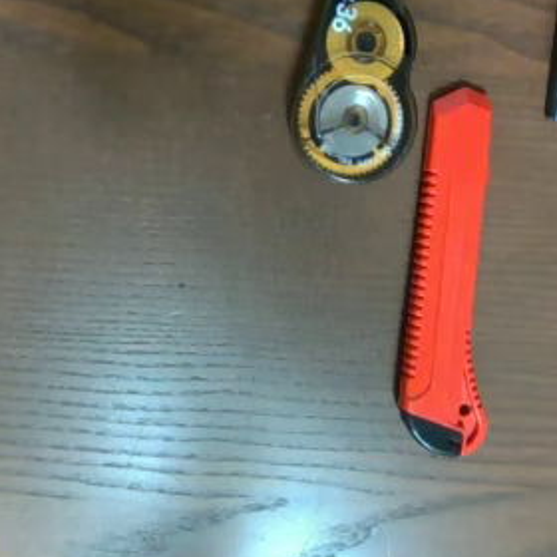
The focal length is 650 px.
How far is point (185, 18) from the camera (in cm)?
23.8
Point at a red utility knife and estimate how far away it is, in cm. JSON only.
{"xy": [440, 402], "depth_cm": 26.6}
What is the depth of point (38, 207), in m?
0.247
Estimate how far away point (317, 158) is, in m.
0.247
